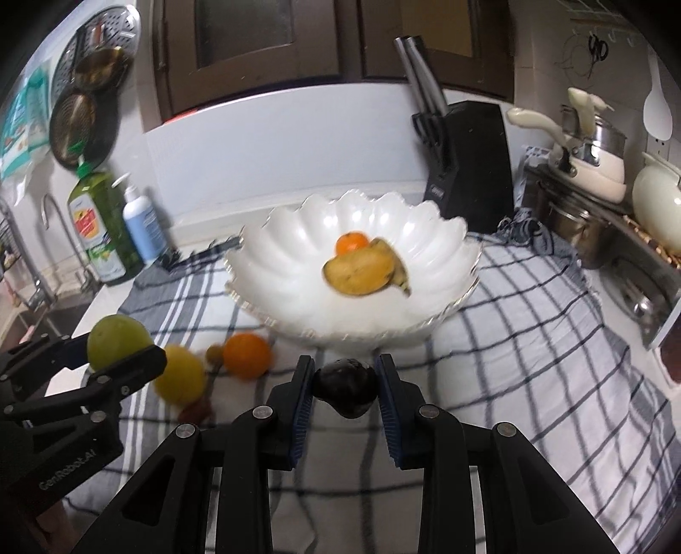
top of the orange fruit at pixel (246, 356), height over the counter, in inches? 1.4 inches.
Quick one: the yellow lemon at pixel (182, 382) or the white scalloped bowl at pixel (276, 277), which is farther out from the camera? The white scalloped bowl.
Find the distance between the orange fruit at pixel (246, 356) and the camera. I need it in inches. 8.5 inches.
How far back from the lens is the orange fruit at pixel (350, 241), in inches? 12.8 inches.
